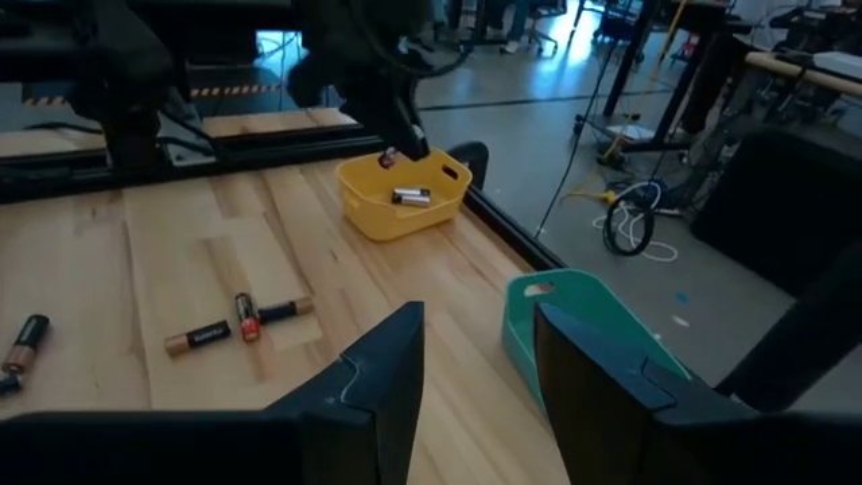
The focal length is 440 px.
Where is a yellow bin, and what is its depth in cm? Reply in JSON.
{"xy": [387, 221], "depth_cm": 48.7}
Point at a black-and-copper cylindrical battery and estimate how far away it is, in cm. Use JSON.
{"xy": [22, 354], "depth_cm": 32.1}
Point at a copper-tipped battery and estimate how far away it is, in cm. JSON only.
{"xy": [213, 332], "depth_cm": 36.0}
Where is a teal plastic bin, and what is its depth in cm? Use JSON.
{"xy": [573, 290], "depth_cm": 42.4}
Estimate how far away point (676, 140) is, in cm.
292.0
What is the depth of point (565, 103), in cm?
376.3
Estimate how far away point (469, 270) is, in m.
0.492
